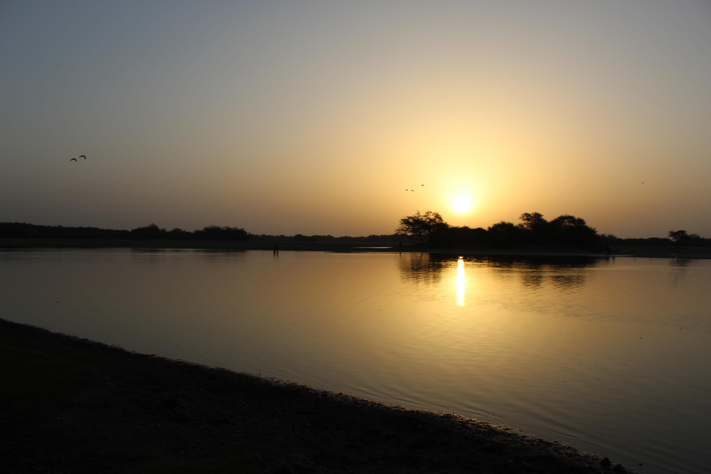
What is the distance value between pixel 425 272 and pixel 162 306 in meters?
20.5

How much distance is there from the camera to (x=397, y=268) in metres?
36.2

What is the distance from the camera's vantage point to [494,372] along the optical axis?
29.3 feet

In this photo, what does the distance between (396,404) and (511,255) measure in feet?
200

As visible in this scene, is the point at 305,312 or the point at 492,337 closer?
the point at 492,337

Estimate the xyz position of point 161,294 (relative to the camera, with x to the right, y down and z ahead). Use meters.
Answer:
(-8.50, 2.53, 18.98)

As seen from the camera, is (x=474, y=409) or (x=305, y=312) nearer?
(x=474, y=409)

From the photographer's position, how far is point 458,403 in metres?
7.34

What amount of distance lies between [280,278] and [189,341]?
50.7 ft

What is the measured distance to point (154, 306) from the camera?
1608 cm

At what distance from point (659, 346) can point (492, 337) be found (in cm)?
408

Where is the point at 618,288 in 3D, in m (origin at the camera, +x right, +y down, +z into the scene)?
(13.73, 2.68, 22.62)

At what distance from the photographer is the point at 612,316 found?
14898mm

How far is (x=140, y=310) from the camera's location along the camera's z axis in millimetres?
15258

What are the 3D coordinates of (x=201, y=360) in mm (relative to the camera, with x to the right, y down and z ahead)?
(-3445, 2768, 9734)

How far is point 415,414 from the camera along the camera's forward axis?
268 inches

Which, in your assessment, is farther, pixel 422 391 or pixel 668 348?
pixel 668 348

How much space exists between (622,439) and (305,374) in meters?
5.49

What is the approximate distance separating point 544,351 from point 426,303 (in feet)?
24.1

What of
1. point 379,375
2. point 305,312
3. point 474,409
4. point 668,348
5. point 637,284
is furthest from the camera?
point 637,284

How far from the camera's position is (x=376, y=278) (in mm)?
27297

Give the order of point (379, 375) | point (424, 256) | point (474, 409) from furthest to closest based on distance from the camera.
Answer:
point (424, 256) > point (379, 375) > point (474, 409)

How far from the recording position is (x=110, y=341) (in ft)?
36.4
